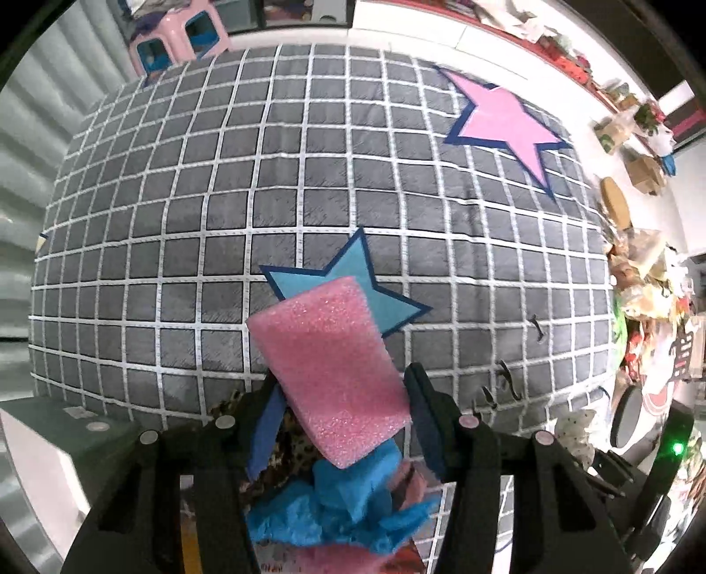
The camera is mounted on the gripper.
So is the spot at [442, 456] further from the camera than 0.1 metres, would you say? nope
